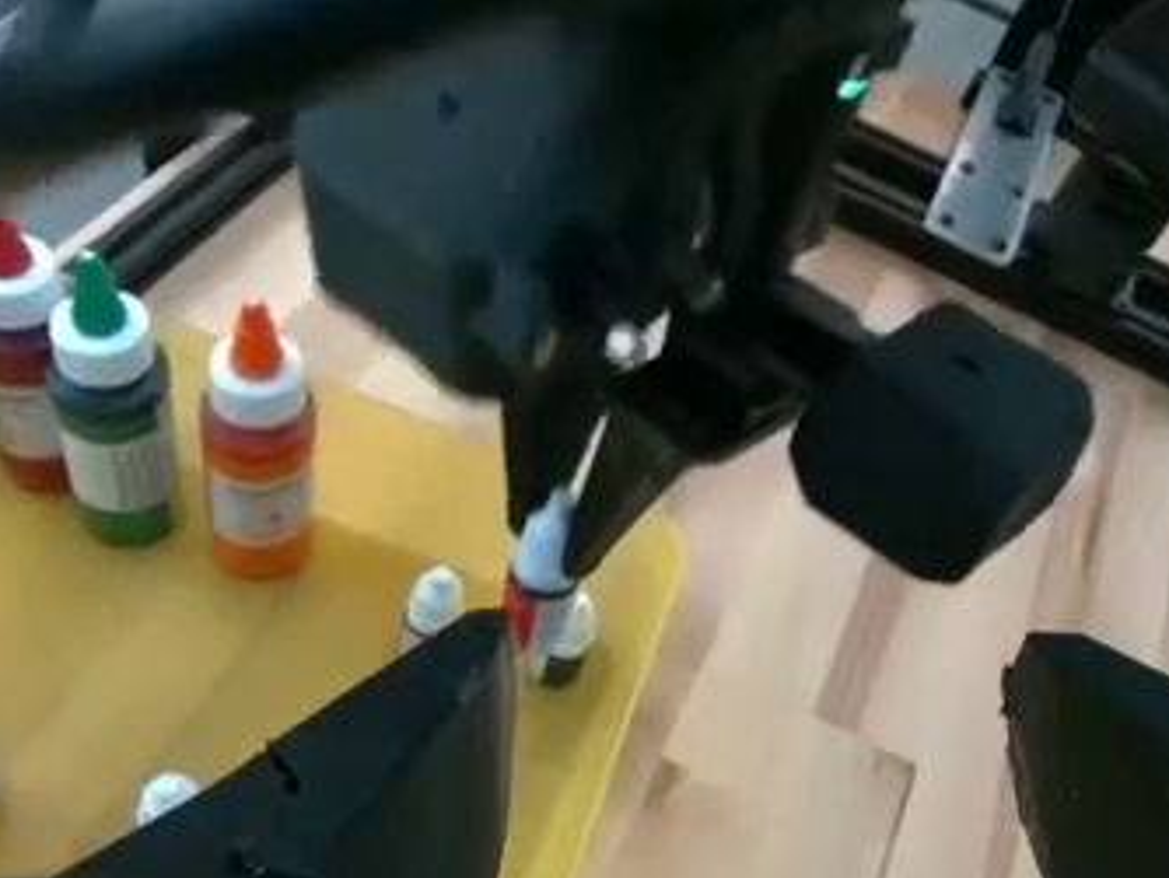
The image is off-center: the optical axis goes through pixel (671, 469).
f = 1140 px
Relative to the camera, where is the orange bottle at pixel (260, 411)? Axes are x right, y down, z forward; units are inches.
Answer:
(-4.8, -0.7, 13.2)
